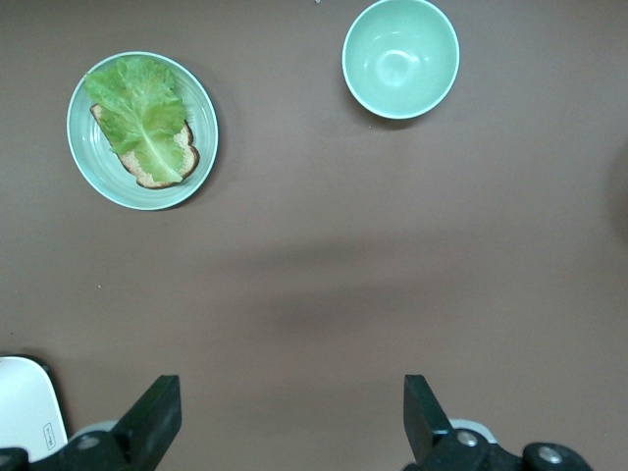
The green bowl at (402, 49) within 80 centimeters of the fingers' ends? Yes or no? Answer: Yes.
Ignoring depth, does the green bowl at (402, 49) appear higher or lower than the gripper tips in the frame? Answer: Higher.
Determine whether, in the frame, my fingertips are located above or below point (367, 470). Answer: Above.
